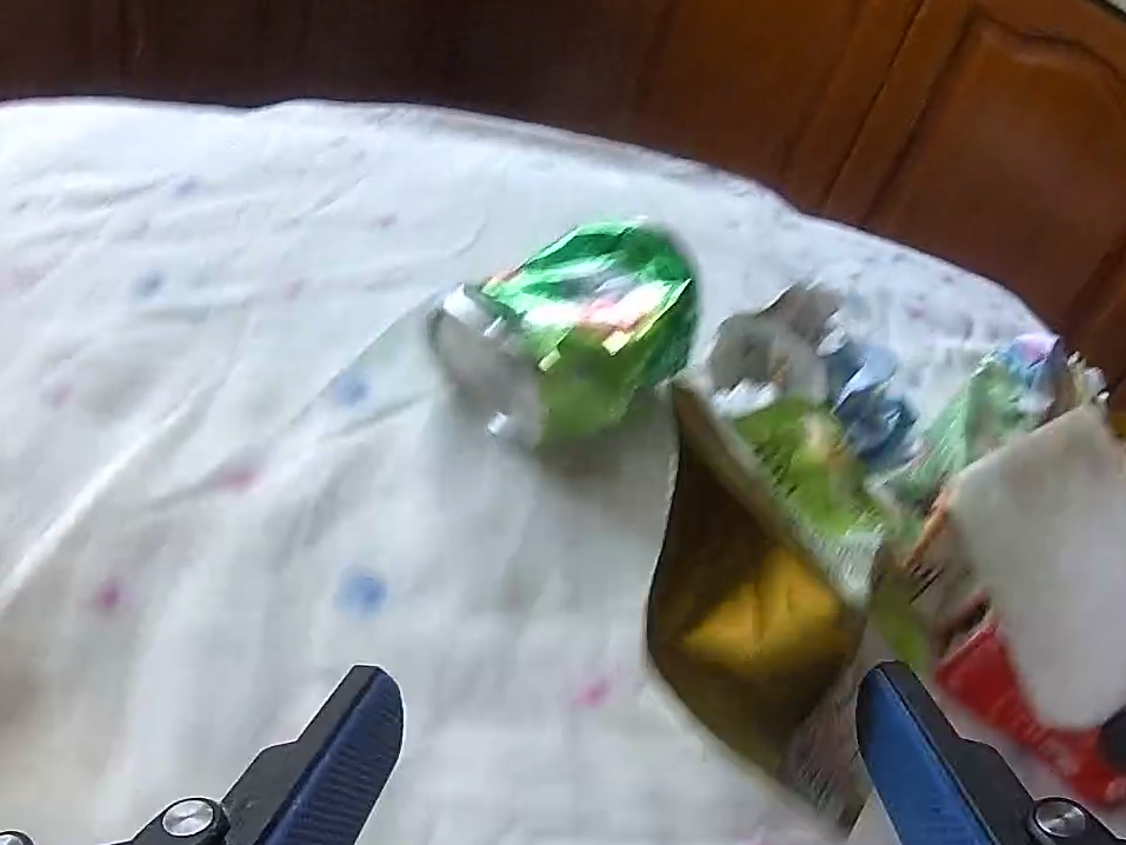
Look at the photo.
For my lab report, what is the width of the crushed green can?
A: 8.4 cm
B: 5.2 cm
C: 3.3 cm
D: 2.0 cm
A

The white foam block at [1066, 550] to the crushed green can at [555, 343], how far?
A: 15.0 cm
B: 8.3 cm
A

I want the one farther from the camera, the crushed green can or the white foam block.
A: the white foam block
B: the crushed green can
B

